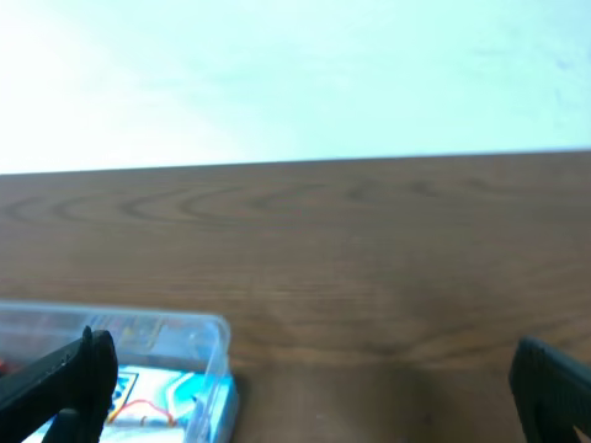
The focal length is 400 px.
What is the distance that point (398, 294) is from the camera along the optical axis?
0.42 metres

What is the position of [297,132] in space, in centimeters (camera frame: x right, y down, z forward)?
(0.3, -13.1, 58.6)

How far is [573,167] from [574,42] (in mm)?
162

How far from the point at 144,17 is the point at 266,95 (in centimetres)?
17.6

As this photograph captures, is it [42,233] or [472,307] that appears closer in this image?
[472,307]

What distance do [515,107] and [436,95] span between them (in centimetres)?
10.9

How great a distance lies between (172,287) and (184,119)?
259 mm

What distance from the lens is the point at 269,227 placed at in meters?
0.52

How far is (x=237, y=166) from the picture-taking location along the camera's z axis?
64.0 centimetres

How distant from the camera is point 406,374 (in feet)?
1.15

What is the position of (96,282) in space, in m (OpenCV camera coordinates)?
(-0.239, 0.074, 0.491)

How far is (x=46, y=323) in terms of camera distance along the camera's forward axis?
345mm

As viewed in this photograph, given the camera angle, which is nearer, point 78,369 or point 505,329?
point 78,369

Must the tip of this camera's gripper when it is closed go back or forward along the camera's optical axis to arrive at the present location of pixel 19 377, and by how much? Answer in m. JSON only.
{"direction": "back", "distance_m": 0.023}

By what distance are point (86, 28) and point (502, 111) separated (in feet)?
1.83

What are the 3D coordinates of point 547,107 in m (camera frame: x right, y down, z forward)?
(0.338, -0.153, 0.517)

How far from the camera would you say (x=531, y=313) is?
377mm

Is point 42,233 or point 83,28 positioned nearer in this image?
point 83,28

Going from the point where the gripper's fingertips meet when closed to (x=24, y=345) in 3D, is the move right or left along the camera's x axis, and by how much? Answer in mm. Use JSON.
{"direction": "left", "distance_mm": 246}

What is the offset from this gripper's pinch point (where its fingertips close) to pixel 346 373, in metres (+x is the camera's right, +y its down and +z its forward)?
(0.043, 0.104, 0.266)

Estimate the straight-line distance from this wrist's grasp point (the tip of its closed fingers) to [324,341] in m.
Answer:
0.30

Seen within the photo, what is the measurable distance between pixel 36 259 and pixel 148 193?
169 millimetres

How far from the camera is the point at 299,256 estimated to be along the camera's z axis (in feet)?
1.56

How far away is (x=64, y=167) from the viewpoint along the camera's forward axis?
2.251ft

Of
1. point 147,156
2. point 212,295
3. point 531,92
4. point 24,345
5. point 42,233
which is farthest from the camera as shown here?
point 147,156

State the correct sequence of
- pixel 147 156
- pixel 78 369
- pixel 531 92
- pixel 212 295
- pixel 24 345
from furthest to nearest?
pixel 147 156, pixel 531 92, pixel 212 295, pixel 24 345, pixel 78 369

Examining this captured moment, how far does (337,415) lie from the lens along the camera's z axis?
0.34m
